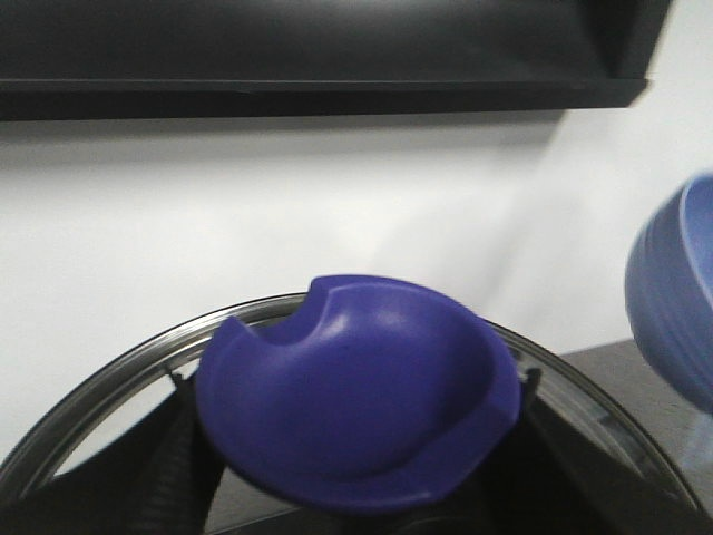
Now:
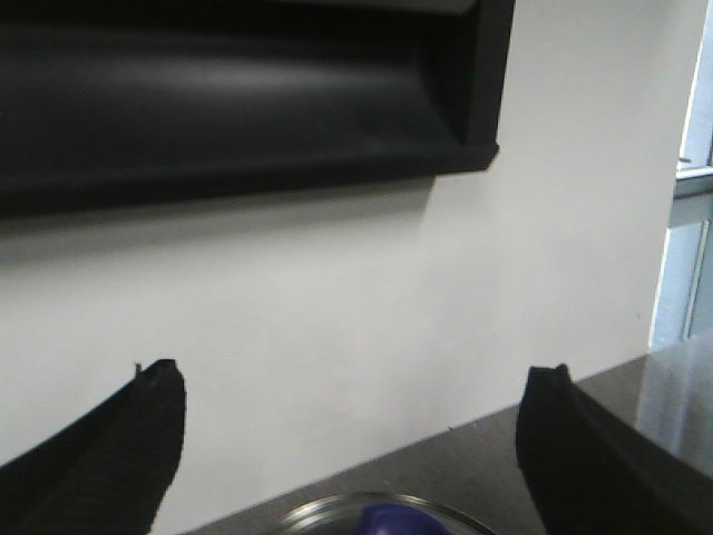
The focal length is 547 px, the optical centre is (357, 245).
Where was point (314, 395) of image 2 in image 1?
hidden
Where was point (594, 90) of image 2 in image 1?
out of view
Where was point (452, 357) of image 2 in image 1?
[556, 299]
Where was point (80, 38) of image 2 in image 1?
out of view
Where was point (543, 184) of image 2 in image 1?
[679, 128]
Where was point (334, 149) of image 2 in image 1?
[482, 74]
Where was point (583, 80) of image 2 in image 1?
out of view
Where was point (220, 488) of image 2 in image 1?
hidden
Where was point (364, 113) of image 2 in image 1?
[515, 37]
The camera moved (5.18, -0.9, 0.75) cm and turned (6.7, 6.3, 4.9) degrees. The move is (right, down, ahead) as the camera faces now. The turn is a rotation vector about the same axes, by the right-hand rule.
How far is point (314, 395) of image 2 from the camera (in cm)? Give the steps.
Same point in image 1: hidden, so can't triangulate
Depth: about 52.1 cm
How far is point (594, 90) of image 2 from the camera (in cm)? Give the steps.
Same point in image 1: out of view, so can't triangulate
Depth: about 59.1 cm
